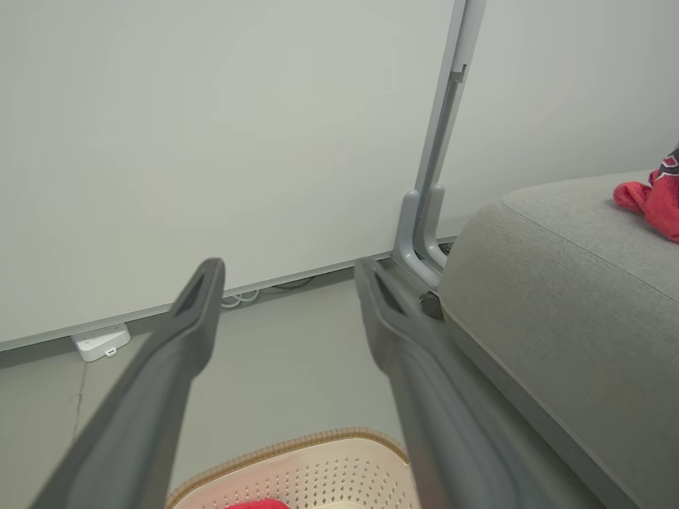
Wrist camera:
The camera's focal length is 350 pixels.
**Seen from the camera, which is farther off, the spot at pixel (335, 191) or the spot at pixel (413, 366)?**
The spot at pixel (335, 191)

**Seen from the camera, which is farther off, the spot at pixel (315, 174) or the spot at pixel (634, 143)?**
The spot at pixel (634, 143)

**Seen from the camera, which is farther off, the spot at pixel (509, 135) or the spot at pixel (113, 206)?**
The spot at pixel (509, 135)

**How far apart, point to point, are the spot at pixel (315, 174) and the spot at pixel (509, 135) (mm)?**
Around 518 millimetres

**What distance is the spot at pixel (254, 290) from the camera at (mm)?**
Around 745 millimetres

